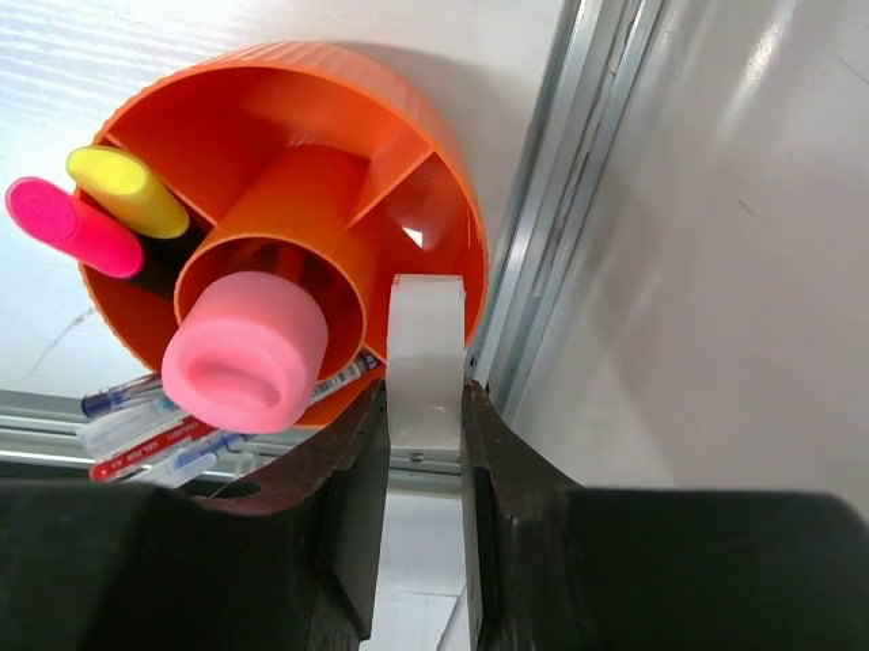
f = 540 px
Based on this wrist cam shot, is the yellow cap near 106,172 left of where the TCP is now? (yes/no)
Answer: yes
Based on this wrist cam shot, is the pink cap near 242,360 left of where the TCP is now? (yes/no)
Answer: yes
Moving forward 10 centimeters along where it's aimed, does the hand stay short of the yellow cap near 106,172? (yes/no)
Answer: no
